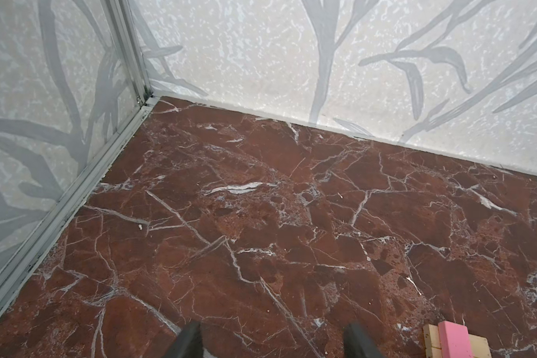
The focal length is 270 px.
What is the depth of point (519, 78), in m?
0.47
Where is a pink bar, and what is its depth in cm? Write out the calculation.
Location: (452, 332)
Opposite edges: (443, 357), (472, 352)
Size in the image = sqrt((472 - 443)^2 + (357 - 352)^2) = 29 px
Real size: about 3.5 cm
Distance = focal length * real size / size in the image = 270 * 3.5 / 29 = 32.6 cm
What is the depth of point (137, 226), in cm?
39.2
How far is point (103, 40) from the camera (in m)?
0.49
